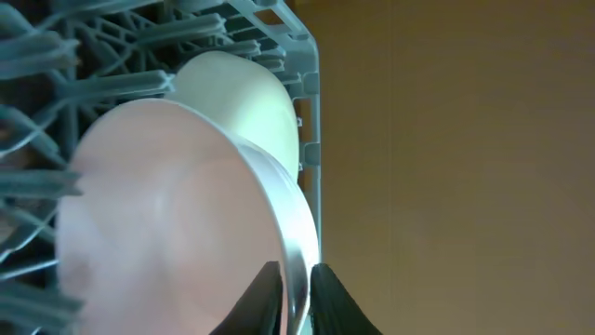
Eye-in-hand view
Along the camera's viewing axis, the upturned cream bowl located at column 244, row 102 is 21.3 centimeters out.
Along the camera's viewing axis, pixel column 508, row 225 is 54.7 centimeters out.
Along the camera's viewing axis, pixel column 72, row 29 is 19.5 centimeters out.
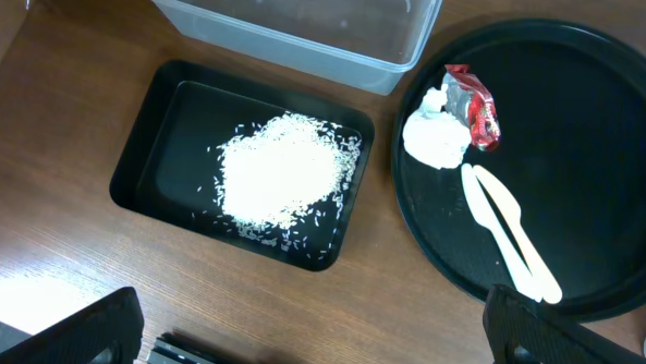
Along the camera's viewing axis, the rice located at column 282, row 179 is 42.9 centimeters out.
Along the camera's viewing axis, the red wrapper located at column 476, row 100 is 39.9 centimeters out.
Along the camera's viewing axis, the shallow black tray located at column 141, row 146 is 42.0 centimeters out.
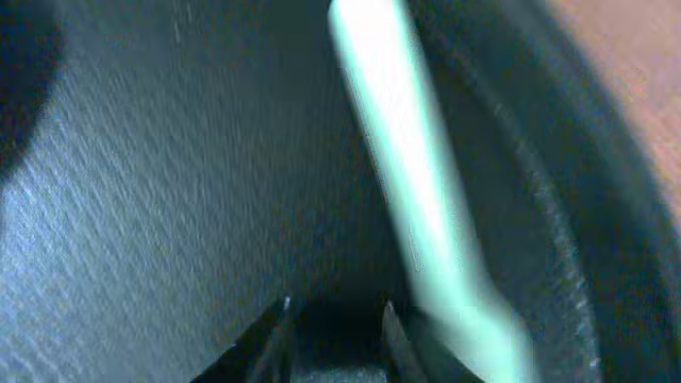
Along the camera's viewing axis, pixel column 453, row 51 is 11.0 centimeters out.
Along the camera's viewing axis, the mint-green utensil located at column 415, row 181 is 10.2 centimeters out.
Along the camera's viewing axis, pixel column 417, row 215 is 10.1 centimeters out.
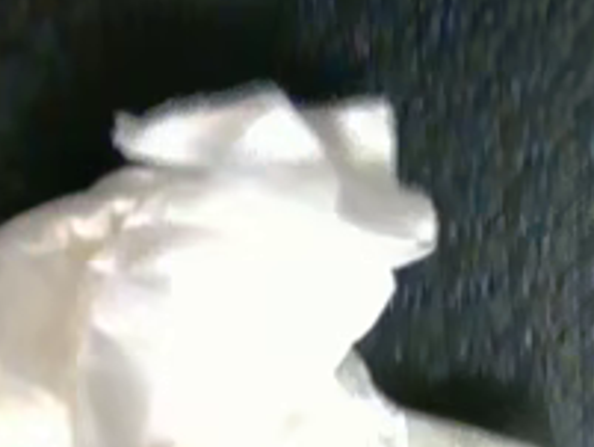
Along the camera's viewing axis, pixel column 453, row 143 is 9.6 centimeters out.
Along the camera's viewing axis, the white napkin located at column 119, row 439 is 9.4 centimeters out.
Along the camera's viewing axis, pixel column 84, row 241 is 9.6 centimeters out.
